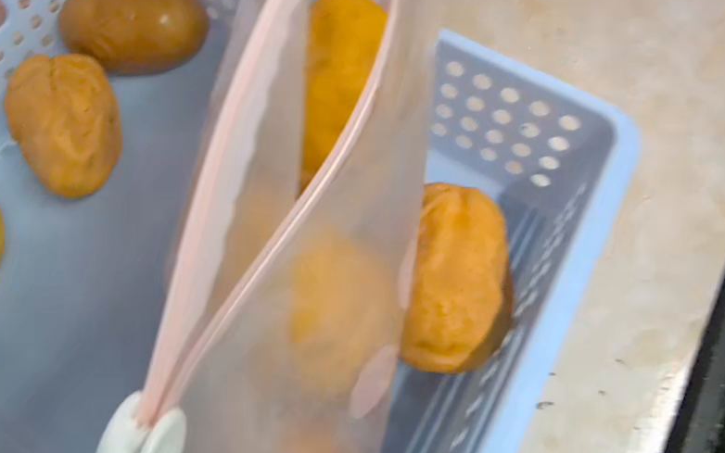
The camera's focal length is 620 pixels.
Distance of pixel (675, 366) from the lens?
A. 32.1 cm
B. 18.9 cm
A.
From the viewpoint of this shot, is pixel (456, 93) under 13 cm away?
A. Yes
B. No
B.
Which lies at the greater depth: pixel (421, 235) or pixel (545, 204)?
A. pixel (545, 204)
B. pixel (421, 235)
A.
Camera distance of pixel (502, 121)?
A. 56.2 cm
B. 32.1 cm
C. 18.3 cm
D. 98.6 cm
B.
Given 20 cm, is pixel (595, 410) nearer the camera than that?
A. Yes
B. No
B.
